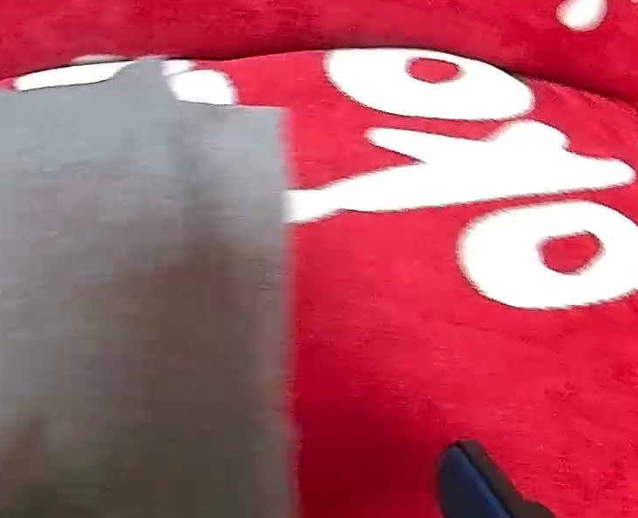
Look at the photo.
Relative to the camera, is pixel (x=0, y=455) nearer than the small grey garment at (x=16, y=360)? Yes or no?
yes
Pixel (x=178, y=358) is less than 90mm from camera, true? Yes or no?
no
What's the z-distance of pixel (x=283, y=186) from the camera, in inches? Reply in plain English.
Measured from the camera, pixel (x=283, y=186) is 8.7in away.
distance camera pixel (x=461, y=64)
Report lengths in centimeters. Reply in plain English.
The range from the camera to pixel (x=461, y=64) is 30.7cm.
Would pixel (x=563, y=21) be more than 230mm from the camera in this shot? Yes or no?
yes
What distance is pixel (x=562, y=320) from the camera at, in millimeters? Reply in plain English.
Along the camera's viewing axis, pixel (x=562, y=320) is 202mm out.
